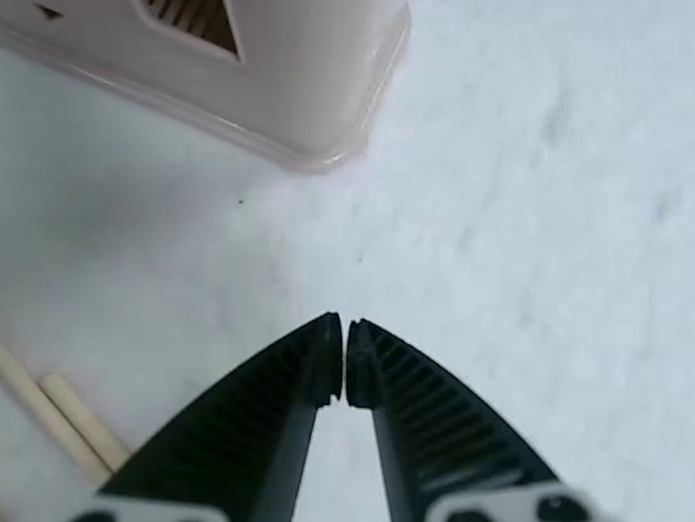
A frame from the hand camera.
So how far away from us is point (x=121, y=377) in this picture?
Answer:
Roughly 176mm.
Distance from point (x=175, y=465) to point (x=339, y=282)?
Answer:
Estimated: 102mm.
Can you tell how far point (x=447, y=459) is from the camera?
Answer:
I'd say 89mm.
Could you estimate how far point (x=339, y=282) is from the camera?
Answer:
Looks like 185mm.
